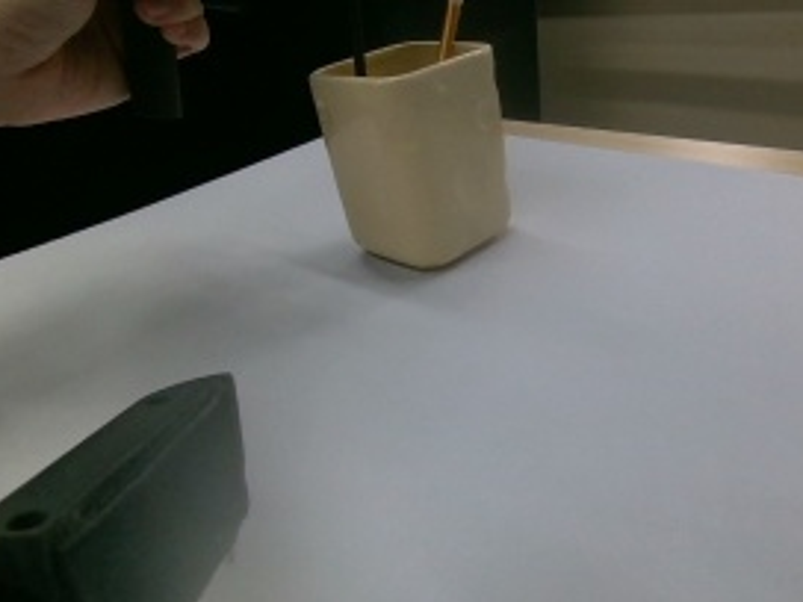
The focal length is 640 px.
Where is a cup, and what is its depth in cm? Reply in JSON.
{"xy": [408, 116], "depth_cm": 32.2}
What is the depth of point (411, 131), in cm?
32.6
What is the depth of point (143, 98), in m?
0.321
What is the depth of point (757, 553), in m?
0.196
